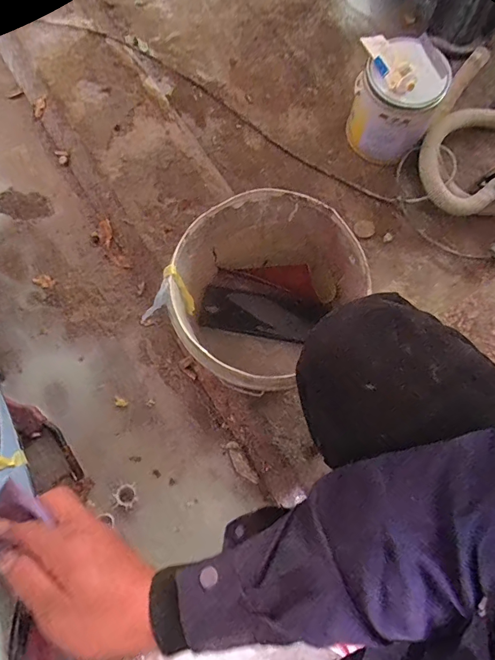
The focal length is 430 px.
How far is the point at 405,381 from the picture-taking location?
0.350 meters

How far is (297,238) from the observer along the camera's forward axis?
0.667 metres

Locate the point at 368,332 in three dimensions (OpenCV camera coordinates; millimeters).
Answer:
(103, 3, 364)

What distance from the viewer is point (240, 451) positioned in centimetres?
76.9

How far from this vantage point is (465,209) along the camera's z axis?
834 mm

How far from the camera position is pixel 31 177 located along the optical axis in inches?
36.68

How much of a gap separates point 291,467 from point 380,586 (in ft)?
1.442

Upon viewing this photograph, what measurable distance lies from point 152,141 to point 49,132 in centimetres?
24.1

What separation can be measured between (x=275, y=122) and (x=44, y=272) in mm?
603

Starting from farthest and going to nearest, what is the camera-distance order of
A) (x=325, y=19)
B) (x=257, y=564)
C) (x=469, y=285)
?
1. (x=325, y=19)
2. (x=469, y=285)
3. (x=257, y=564)

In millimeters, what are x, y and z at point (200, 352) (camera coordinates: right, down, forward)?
(-59, 28, 535)

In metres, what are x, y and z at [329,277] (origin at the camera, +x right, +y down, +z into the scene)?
(0.133, -0.085, 0.699)

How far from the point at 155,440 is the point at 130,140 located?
2.024 feet

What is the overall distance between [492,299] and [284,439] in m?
0.488

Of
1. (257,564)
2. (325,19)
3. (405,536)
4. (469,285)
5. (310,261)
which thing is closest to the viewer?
(405,536)

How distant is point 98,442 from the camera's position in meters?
0.783

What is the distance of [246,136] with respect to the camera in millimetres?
945

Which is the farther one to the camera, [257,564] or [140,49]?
[140,49]

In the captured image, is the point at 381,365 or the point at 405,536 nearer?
the point at 405,536

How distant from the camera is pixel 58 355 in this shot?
83.0 centimetres

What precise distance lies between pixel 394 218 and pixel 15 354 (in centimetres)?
79.4

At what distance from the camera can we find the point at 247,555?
334mm

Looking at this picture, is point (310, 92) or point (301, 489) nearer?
point (301, 489)
